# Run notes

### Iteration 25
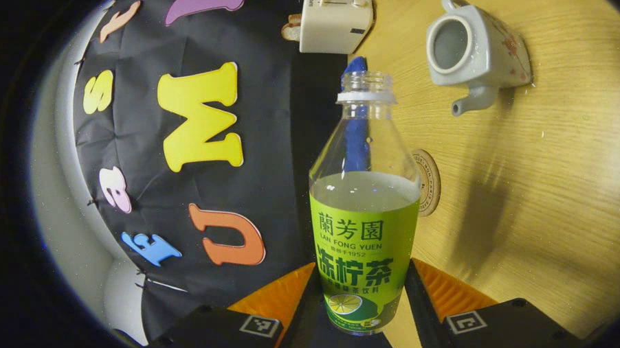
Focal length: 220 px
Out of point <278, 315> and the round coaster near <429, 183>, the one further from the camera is the round coaster near <429, 183>.

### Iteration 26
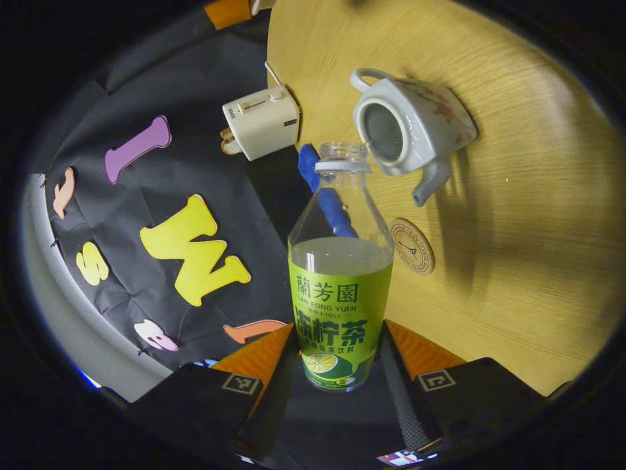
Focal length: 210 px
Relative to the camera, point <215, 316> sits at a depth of 630 mm.

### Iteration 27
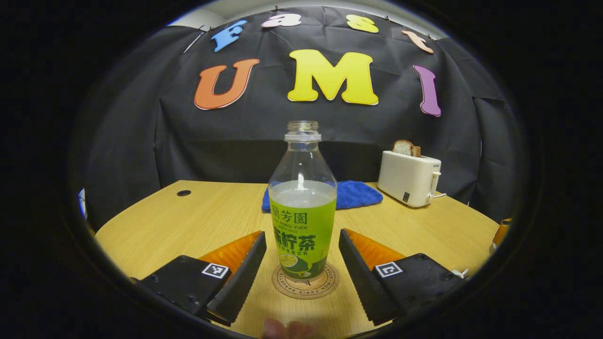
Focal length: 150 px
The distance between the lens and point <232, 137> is 458 mm.
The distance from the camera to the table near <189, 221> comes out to 235 mm.

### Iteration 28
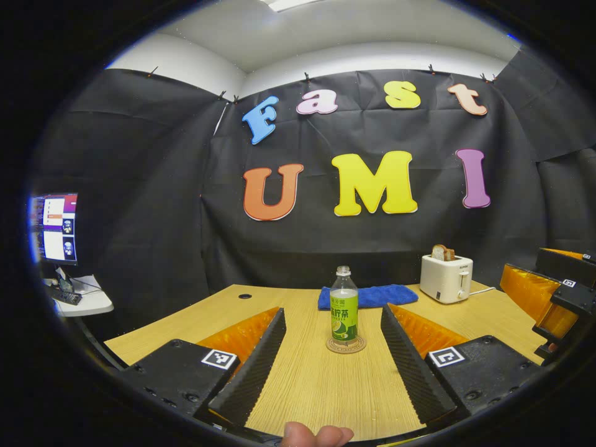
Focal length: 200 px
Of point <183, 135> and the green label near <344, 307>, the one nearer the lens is the green label near <344, 307>.
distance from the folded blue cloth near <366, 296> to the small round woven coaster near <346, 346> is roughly 274 mm
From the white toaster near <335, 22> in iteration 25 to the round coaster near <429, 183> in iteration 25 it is 369 mm.
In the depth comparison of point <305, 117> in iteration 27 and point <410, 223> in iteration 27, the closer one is point <410, 223> in iteration 27.
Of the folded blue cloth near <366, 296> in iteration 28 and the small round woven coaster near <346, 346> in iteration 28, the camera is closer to the small round woven coaster.
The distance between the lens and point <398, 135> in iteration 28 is 685 mm.
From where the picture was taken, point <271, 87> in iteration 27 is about 431 mm away.
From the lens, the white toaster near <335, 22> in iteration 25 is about 322 mm away.
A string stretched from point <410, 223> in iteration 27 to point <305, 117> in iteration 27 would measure 441 mm.
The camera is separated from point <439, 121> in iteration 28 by 610 mm.
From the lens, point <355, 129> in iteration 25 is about 100 mm away.
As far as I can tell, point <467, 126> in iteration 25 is 169 mm from the camera.
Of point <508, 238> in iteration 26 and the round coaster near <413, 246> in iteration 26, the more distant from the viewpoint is the round coaster near <413, 246> in iteration 26.
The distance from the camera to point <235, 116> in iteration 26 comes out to 321 mm.
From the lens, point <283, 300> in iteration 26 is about 629 mm away.
